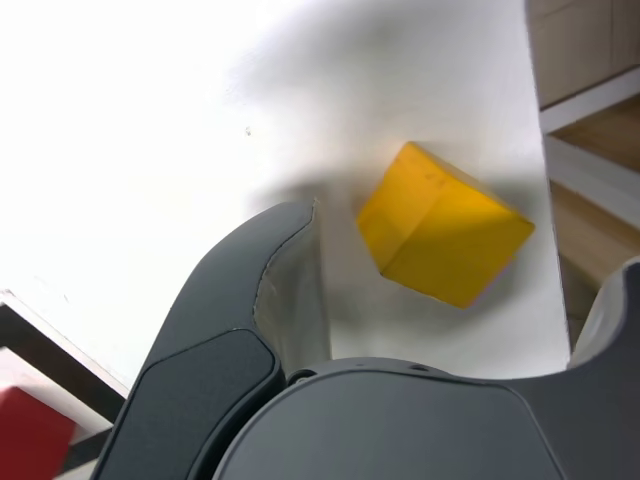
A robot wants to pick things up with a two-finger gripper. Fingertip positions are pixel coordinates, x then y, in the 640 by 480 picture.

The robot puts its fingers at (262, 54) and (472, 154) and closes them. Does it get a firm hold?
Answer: No

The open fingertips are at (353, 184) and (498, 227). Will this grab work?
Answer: Yes

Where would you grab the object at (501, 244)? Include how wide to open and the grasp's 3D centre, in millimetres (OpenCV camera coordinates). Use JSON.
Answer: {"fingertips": [[404, 289], [447, 112]], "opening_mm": 78, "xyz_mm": [43, -12, 157]}

